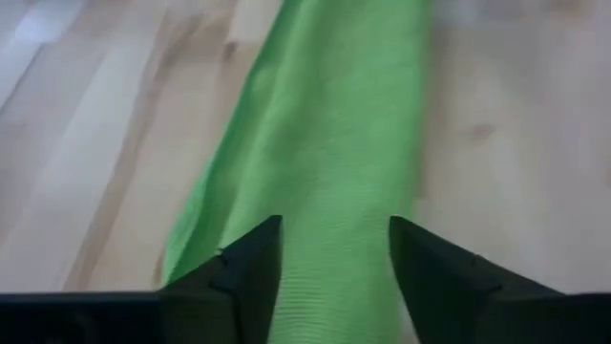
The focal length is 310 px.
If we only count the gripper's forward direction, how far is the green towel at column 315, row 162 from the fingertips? 2.2 inches
